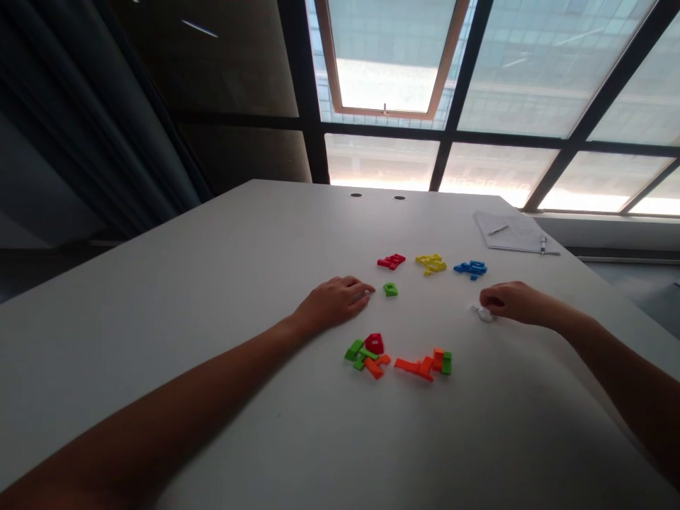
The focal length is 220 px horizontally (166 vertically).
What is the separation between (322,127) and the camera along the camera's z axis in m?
1.352

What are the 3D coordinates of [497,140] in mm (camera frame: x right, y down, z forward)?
(988, -975, 1213)

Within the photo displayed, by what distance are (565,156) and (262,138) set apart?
1913 millimetres

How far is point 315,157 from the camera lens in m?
1.505

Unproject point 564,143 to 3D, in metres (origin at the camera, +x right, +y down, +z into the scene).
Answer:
(1.412, -0.951, 1.117)

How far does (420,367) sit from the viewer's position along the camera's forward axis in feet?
1.006

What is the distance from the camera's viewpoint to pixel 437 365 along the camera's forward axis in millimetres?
312

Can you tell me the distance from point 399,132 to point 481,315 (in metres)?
1.491

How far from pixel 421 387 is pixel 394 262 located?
32.8 cm

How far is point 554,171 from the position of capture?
1.245 metres

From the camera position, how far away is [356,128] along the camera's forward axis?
1334mm

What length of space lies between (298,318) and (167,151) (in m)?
1.712

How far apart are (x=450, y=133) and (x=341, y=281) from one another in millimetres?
1422

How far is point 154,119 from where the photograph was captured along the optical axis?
1.377 metres

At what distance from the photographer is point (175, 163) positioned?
5.168 ft

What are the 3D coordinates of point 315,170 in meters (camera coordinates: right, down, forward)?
(-0.151, -0.775, 1.603)

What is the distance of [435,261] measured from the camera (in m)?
0.530
